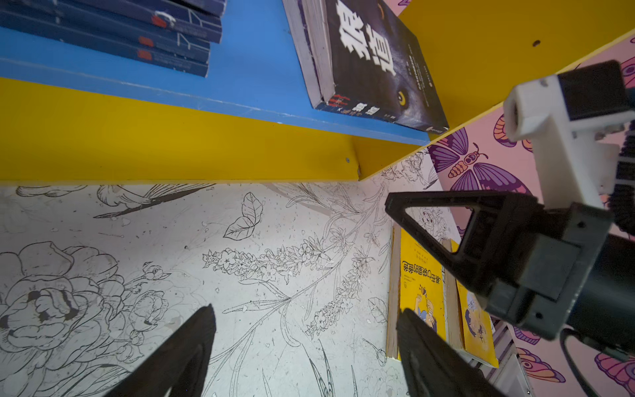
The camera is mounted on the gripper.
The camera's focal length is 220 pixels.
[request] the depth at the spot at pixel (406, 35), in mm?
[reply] The spot at pixel (406, 35) sits about 302 millimeters away.
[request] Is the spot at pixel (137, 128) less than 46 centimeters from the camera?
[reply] Yes.
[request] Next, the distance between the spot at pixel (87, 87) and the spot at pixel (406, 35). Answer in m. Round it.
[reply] Roughly 0.35 meters in a straight line.
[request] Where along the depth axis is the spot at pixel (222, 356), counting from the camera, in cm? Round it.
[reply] Maybe 23 centimeters.
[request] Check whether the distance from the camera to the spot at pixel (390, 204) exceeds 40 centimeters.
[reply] No.
